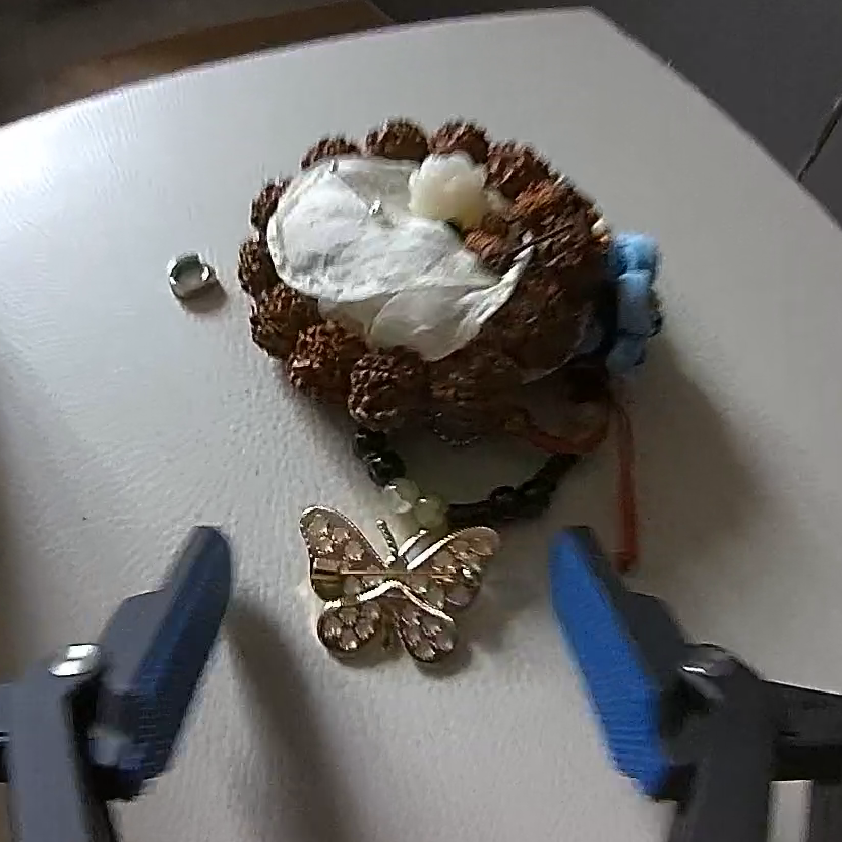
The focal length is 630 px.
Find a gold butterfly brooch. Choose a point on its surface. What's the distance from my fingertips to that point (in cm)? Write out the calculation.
Where the fingertips would meet: pixel (387, 536), depth ≈ 13.1 cm
Gold butterfly brooch: pixel (409, 591), depth ≈ 12.0 cm
Ahead = object depth − fingertip depth = 12.0 − 13.1 = -1.1 cm
Right of the fingertips ≈ 0.4 cm
Down from the fingertips ≈ 0.9 cm
Distance = √(ahead² + right² + down²) = √((-1.1)² + 0.4² + 0.9²) = 1.5 cm
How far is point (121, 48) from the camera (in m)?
1.025
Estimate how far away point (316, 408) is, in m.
0.146
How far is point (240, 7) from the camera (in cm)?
112.2
